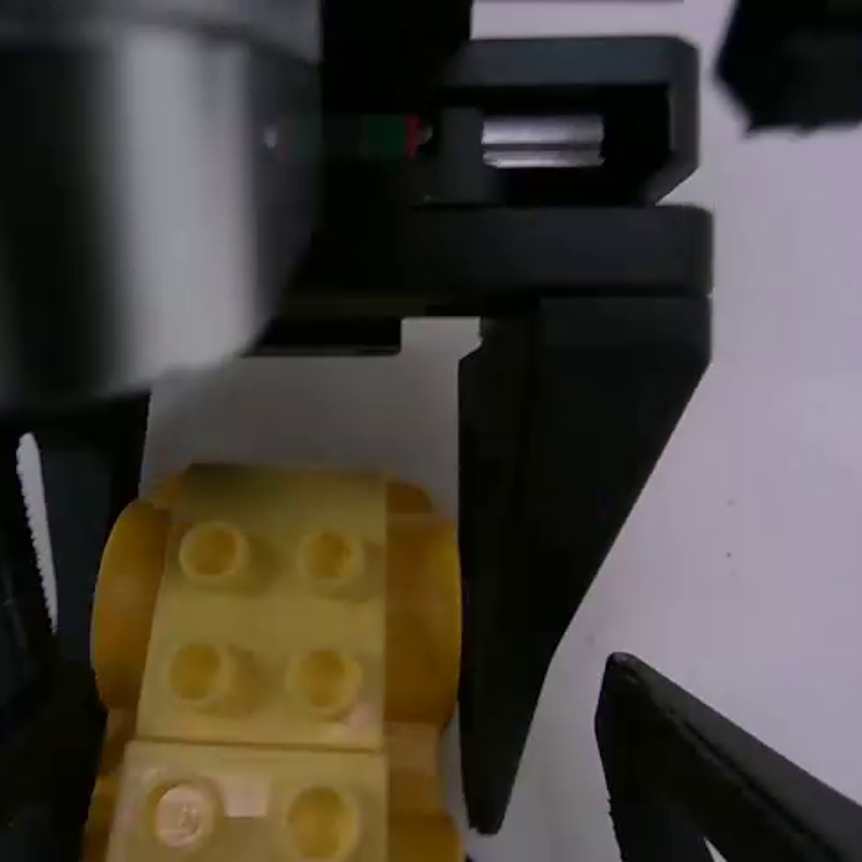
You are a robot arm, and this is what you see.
> Is the block at pixel (193, 803) at a distance of less than 1 cm from the tips of the gripper fingers?
[1] No
[2] Yes
1
